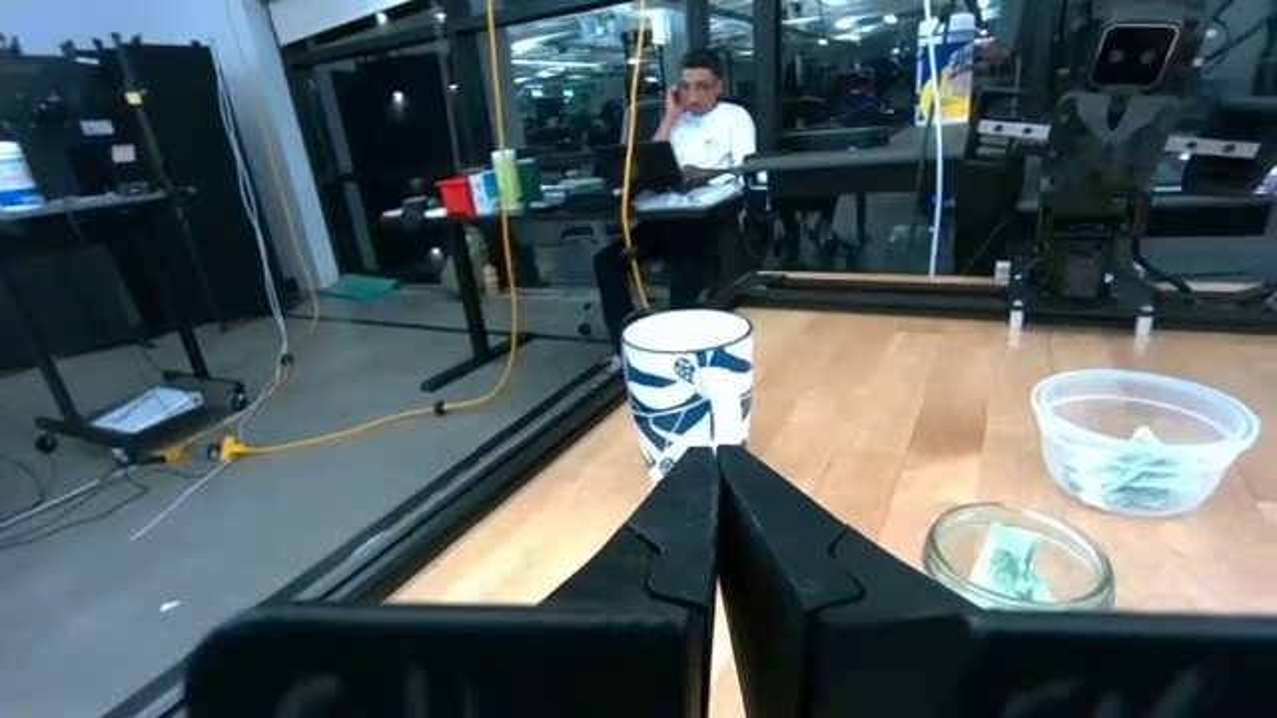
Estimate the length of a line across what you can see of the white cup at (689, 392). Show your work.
Physical span: about 7.6 cm
Endpoints: (629, 399), (750, 385)
Span in pixels = sqrt((750 - 629)^2 + (399 - 385)^2) = 122 px
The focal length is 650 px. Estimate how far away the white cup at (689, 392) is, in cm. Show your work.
Distance = focal length * physical span / span in pixels = 650 * 7.6 / 122 = 40.5 cm
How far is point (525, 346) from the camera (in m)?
3.305
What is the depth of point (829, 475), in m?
0.430
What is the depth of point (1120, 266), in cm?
63.1
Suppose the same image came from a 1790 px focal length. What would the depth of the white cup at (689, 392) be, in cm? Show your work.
Distance = focal length * physical span / span in pixels = 1790 * 7.6 / 122 = 111.5 cm
